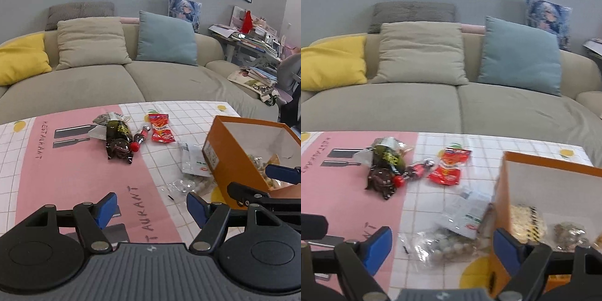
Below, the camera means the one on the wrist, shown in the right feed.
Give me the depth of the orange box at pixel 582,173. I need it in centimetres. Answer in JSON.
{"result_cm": 32.7}

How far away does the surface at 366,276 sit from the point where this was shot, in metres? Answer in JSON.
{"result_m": 0.062}

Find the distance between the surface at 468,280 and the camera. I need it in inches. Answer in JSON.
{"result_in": 10.4}

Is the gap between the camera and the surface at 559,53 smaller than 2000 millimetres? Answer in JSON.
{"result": true}

